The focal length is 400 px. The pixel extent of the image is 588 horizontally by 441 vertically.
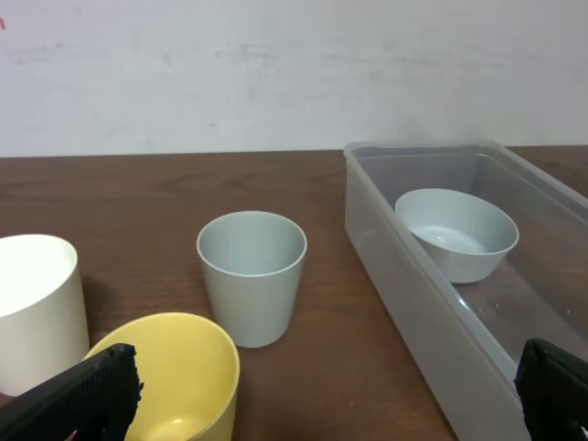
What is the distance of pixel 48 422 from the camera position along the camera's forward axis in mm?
68

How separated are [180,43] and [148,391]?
1.411ft

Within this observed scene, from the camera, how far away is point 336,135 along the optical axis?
2.033 feet

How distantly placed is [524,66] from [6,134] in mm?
756

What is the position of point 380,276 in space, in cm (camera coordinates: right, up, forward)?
(7.7, -4.9, 34.8)

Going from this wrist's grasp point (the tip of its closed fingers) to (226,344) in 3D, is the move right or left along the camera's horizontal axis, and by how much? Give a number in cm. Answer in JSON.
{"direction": "left", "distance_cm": 4.1}

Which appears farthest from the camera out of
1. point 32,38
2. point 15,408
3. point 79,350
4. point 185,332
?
point 32,38

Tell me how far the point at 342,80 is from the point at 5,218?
1.464ft

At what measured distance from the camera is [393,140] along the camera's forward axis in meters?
0.641

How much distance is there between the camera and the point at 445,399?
0.260m

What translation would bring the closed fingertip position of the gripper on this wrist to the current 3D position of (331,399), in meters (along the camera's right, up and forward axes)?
(0.021, -0.091, 0.180)

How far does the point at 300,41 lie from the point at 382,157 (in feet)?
0.744

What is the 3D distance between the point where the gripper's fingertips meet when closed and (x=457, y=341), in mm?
163

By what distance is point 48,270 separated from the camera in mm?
286

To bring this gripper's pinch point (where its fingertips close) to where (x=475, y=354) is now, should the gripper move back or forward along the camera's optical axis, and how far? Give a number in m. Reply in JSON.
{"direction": "forward", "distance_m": 0.113}

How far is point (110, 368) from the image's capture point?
87 millimetres

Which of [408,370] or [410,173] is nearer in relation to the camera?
[408,370]

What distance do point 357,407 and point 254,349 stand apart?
8.8 cm

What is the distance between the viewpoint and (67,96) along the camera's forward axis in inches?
20.77

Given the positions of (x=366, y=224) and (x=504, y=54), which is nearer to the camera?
(x=366, y=224)

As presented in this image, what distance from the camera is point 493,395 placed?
20.0cm

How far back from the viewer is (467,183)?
1.476 feet

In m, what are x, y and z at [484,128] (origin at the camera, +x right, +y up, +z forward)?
(0.324, 0.157, 0.654)

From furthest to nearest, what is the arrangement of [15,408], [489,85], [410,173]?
[489,85] → [410,173] → [15,408]

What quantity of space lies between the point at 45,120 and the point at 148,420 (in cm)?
45.3

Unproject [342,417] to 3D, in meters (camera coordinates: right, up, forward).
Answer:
(0.033, -0.132, 0.264)
